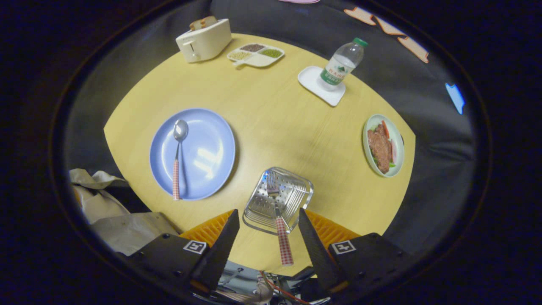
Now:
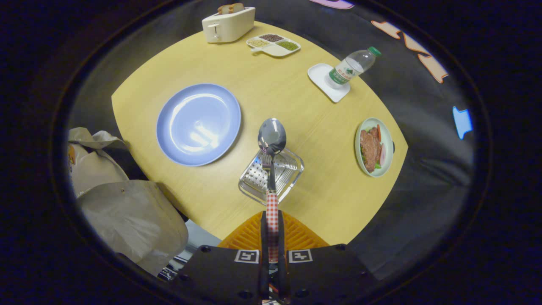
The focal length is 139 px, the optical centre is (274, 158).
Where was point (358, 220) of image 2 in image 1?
[380, 224]
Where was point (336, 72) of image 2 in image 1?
[328, 73]
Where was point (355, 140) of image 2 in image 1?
[363, 142]
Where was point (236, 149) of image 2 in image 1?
[237, 175]
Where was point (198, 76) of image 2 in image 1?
[185, 100]
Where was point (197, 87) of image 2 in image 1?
[182, 115]
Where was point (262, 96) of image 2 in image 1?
[255, 112]
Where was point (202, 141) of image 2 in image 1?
[199, 172]
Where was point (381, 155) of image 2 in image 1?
[393, 152]
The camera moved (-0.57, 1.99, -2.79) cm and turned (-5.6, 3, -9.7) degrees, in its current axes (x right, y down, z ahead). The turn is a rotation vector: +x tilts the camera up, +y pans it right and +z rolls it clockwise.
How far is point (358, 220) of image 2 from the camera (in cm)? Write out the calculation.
Match in image 1: (380, 224)
Lens distortion: too large to triangulate
Depth by eye ≈ 35.5 cm
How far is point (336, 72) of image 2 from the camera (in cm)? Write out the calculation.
Match in image 1: (328, 73)
Lens distortion: too large to triangulate
Depth by eye ≈ 26.9 cm
